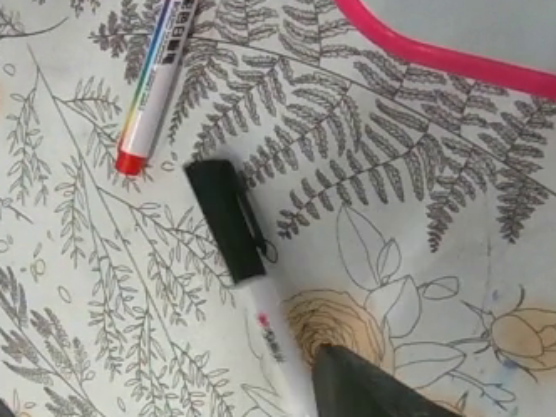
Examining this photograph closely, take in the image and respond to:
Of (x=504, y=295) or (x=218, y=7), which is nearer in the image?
(x=504, y=295)

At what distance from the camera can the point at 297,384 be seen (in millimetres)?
222

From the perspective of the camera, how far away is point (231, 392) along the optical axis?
9.18 inches

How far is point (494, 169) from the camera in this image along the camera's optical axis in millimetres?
196

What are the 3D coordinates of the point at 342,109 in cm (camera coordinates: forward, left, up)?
(21.4, -1.7, 2.8)

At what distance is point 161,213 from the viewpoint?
0.245 metres

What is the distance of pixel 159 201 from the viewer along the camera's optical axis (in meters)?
0.245

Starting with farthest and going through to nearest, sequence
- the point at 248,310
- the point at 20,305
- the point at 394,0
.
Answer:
the point at 20,305
the point at 248,310
the point at 394,0

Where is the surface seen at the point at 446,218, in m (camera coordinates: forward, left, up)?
(0.202, -0.043, -0.003)

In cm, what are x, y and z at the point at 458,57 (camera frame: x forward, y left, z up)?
(17.4, -3.9, 3.3)

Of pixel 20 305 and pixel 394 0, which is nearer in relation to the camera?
pixel 394 0

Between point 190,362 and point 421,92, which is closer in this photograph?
point 421,92

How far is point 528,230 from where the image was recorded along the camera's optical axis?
0.192 m

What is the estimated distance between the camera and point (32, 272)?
27.5 centimetres

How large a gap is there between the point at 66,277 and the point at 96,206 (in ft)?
0.103

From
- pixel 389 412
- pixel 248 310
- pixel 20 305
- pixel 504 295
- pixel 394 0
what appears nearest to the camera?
pixel 389 412

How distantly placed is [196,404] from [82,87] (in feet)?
0.395

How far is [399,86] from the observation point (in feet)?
0.678

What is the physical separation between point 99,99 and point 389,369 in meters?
0.136

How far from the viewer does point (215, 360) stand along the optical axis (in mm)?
236

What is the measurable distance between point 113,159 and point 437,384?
5.17 inches

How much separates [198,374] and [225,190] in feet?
0.211

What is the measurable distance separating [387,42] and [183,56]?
81 millimetres
